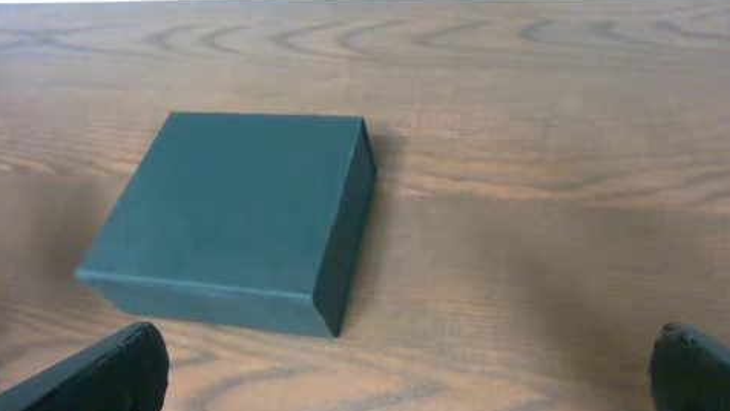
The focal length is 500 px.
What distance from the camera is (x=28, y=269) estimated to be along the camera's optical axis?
0.536 metres

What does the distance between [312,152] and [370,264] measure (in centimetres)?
11.5

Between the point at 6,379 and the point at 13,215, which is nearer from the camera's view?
the point at 6,379

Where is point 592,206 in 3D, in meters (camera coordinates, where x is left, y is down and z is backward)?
(-0.215, 0.001, -0.452)

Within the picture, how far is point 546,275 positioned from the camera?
1.392 feet

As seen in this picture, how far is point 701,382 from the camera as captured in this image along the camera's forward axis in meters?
0.078

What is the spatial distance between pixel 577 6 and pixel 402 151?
0.322m

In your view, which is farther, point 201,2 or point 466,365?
point 201,2

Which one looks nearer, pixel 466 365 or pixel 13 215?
pixel 466 365

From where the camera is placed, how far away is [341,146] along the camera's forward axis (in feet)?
1.442

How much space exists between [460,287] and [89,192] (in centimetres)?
42.7

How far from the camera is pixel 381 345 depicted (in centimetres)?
41.9

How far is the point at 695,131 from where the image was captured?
0.476m

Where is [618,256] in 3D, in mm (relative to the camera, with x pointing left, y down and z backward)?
(-222, 45, -420)

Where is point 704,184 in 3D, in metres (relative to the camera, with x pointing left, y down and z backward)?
(-0.321, -0.019, -0.441)

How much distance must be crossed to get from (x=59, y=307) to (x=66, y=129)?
0.261 meters

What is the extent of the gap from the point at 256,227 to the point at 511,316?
0.221m

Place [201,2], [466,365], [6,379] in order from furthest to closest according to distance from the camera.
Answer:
[201,2] → [6,379] → [466,365]

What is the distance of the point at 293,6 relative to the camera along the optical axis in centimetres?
72.6

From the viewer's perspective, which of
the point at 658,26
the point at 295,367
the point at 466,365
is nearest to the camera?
the point at 466,365

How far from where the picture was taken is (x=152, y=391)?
96mm

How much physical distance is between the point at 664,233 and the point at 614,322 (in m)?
0.101

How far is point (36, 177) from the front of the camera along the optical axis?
2.013 feet
